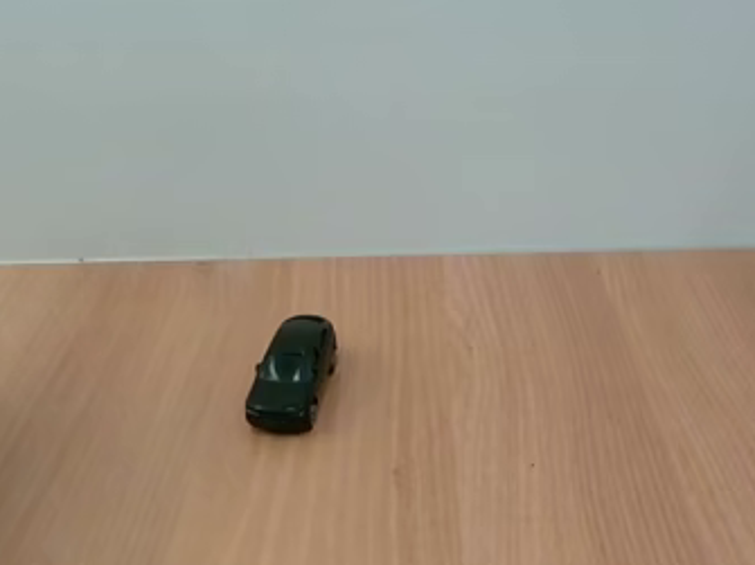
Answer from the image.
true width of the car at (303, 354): 2.9cm
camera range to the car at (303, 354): 36.9cm
